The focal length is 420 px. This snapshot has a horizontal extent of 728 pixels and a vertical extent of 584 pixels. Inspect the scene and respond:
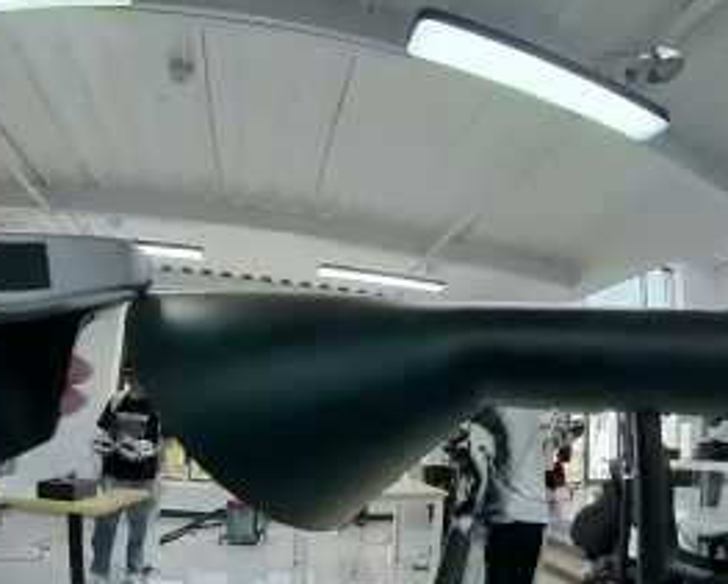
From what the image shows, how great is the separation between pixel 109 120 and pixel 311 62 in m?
1.16

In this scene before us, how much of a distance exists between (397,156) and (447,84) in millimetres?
581

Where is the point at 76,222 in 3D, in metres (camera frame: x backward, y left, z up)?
(-3.152, 2.312, 0.639)

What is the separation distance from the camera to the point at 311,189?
8.838 feet

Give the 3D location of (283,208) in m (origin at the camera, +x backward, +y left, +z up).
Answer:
(-2.942, 0.553, 0.579)

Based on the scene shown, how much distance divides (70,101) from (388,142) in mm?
1640

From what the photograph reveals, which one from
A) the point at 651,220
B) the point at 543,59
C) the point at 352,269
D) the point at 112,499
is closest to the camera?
the point at 543,59

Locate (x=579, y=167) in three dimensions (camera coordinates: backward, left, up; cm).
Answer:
(-215.9, -116.5, 73.2)

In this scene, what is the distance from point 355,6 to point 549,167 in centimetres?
133.6

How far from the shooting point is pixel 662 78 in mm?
1168

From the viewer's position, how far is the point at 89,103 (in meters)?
1.96

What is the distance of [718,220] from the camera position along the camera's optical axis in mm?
2226

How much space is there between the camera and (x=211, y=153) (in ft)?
7.82

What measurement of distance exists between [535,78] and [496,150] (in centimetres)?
84.3

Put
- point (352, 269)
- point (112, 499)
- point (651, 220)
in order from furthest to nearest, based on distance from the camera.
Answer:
point (352, 269) > point (651, 220) > point (112, 499)

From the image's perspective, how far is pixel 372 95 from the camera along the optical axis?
1.90 metres

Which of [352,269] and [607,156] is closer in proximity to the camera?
[607,156]

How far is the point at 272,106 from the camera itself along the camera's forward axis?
201.6 cm

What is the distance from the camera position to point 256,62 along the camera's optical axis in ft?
5.76

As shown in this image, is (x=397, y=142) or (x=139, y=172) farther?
(x=139, y=172)

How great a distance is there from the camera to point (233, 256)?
3714 mm

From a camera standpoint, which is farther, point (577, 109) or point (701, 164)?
point (701, 164)

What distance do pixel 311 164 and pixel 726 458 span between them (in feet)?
9.29
